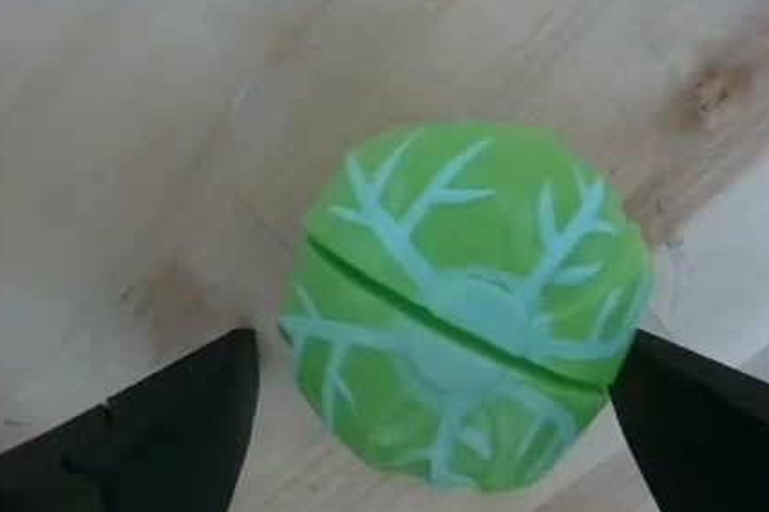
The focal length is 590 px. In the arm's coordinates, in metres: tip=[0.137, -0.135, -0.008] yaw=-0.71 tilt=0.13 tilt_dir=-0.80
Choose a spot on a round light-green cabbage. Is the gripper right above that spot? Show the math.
Round light-green cabbage: at (462, 303)
Going straight down, the gripper lands at: (438, 357)
Gap right in the picture ≈ -0.004 m
Gap up in the picture ≈ 0.024 m
Picture right, in the arm's axes = (cos(yaw), sin(yaw)) = (cos(-0.71), sin(-0.71)) = (0.758, -0.652)
Picture up, in the arm's axes = (-sin(yaw), cos(yaw)) = (0.652, 0.758)
Move = gap right × picture right + gap up × picture up = -0.004 × (0.758, -0.652) + 0.024 × (0.652, 0.758) = (0.013, 0.021) m
Target = tip + move = (0.137, -0.135) + (0.013, 0.021) = (0.150, -0.114) m
Distance to move = √(0.013² + 0.021²) = 0.025 m
Lined up (within 0.02 m)? 0.025 ≥ 0.02, so no
